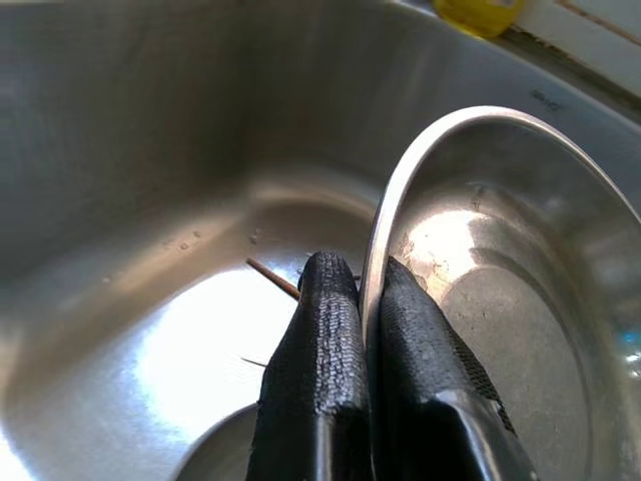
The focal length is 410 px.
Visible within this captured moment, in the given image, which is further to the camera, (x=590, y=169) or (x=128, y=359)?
(x=128, y=359)

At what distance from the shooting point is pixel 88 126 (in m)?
0.231

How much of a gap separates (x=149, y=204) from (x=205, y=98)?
9.2cm

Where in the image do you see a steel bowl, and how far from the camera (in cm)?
(500, 291), 15.7 cm

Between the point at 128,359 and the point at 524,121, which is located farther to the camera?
the point at 128,359

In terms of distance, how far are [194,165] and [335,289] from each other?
0.931ft

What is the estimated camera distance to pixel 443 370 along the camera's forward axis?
2.43 inches

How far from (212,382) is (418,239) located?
0.734ft

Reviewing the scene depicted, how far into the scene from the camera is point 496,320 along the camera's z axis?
14.9cm

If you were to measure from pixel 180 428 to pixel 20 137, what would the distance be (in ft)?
0.668

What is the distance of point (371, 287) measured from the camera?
8.1 centimetres

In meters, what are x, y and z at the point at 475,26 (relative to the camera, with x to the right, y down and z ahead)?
(0.119, -0.160, 0.313)

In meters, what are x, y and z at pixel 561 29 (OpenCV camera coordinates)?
(0.194, -0.164, 0.328)

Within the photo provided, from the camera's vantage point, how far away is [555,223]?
0.174 metres

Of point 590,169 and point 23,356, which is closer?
point 590,169

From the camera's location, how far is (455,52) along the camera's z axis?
1.055 feet

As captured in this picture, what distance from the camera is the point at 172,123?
0.282 m

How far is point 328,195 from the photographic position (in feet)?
1.363
